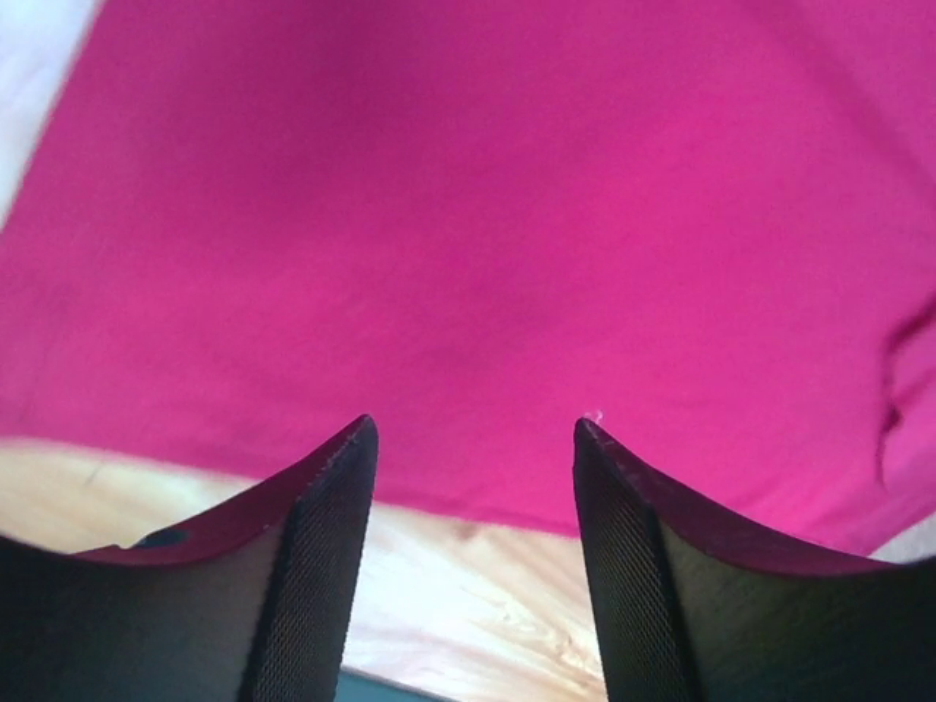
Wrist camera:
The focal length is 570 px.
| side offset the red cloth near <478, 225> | 0.1 centimeters right |
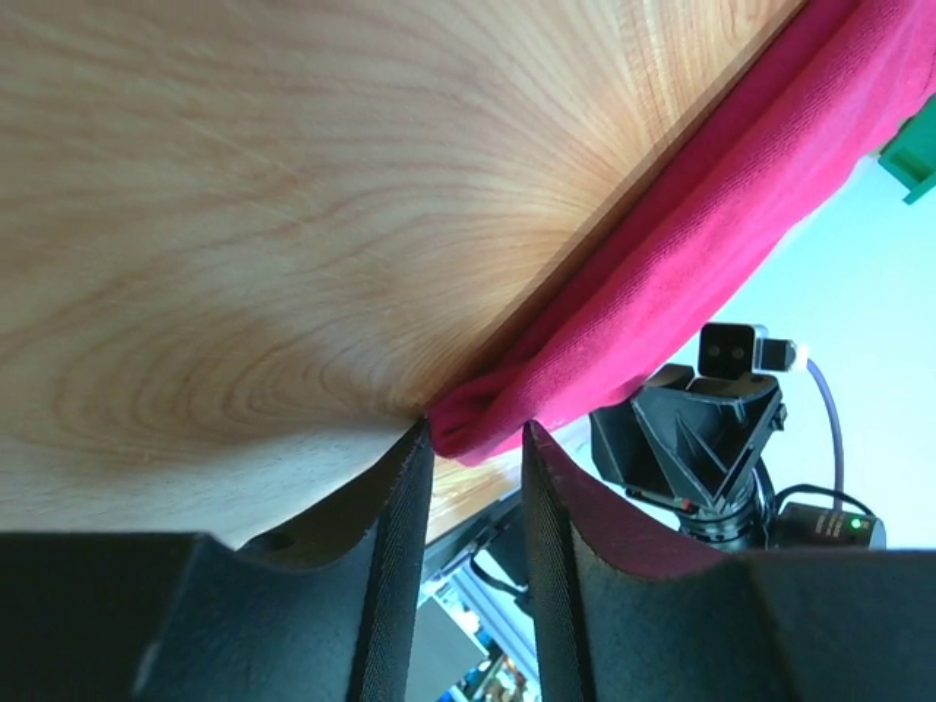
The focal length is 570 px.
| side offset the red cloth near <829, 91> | 7.1 centimeters right |
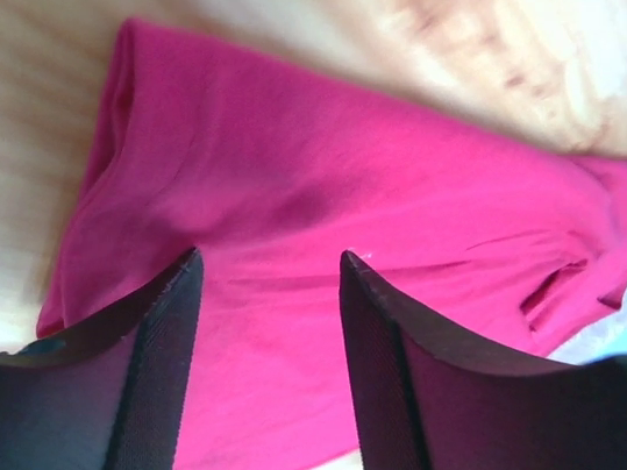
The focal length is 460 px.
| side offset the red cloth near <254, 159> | 0.5 centimeters left |
